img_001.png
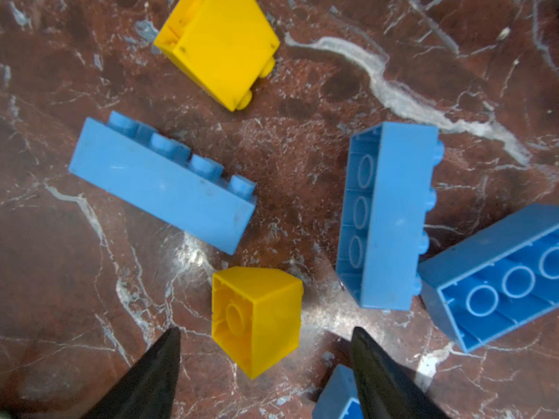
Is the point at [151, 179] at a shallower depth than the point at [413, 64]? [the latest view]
yes
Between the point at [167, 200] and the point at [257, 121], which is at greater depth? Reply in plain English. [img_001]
It would be the point at [257, 121].
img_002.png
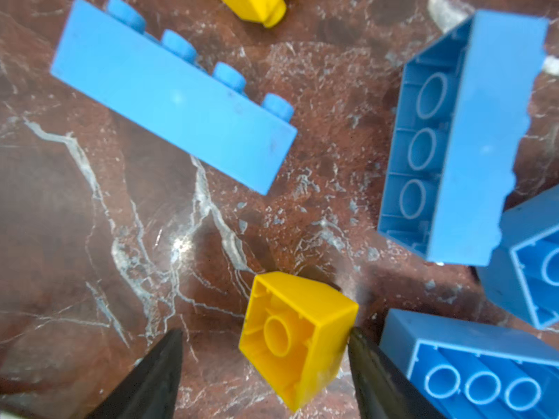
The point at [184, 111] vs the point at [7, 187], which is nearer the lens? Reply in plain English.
The point at [184, 111] is closest.
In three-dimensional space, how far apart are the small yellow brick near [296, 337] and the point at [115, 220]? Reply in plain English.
Best guess: 0.084 m.
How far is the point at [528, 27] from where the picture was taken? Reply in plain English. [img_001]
The point at [528, 27] sits about 0.111 m away.
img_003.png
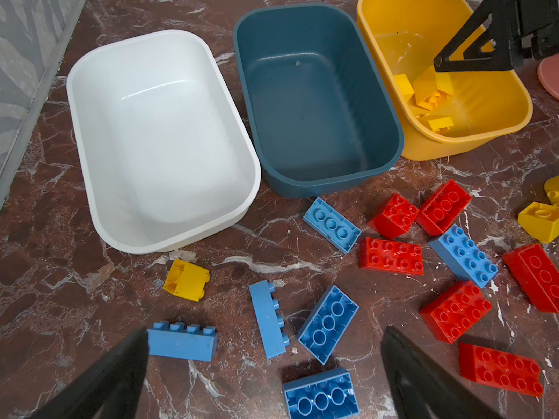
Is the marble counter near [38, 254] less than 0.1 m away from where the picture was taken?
no
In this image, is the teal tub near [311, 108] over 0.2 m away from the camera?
yes
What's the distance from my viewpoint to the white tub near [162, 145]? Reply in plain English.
Around 0.300 m.
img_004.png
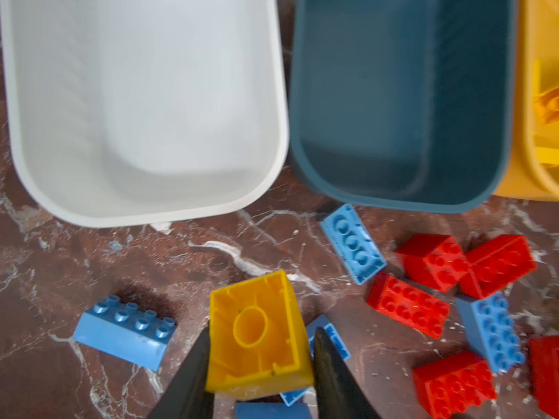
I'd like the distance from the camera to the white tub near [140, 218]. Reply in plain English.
It's about 0.135 m away.
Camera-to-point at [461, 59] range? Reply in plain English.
It's 0.217 m away.
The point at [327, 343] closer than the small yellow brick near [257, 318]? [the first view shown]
no
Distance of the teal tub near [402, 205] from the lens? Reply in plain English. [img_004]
Close to 0.165 m.
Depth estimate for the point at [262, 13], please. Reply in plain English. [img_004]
Estimated at 0.165 m.
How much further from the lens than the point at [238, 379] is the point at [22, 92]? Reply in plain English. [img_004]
Just about 0.059 m.
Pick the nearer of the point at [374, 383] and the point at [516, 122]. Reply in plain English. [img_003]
The point at [374, 383], by the look of it.
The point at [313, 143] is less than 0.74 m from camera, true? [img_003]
yes
